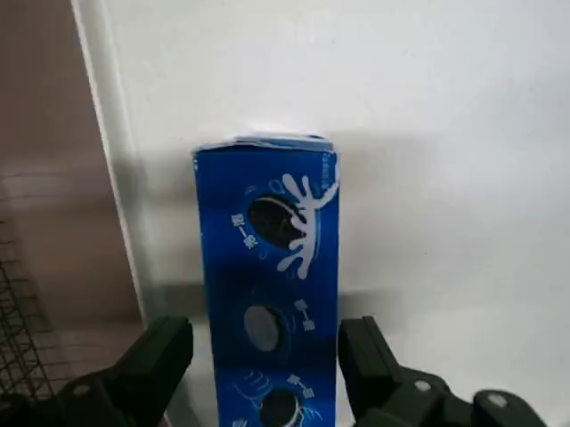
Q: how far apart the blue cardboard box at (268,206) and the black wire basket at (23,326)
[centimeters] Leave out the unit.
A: 20.8
